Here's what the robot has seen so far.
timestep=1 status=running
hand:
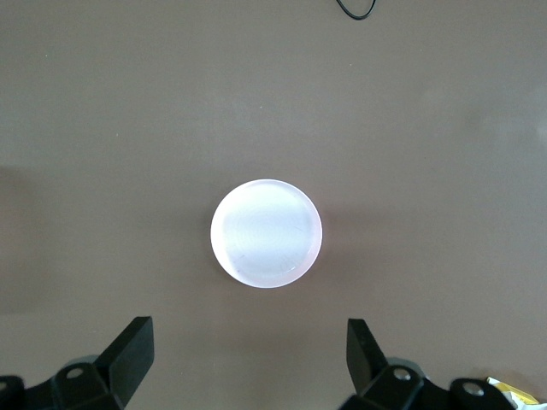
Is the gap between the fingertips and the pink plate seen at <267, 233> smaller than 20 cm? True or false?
False
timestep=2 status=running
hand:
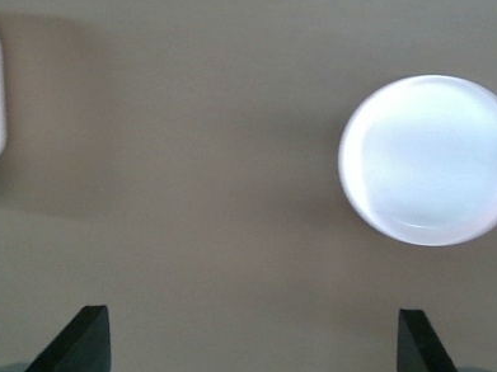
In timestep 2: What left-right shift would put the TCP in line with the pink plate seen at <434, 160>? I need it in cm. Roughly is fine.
Right by 17 cm
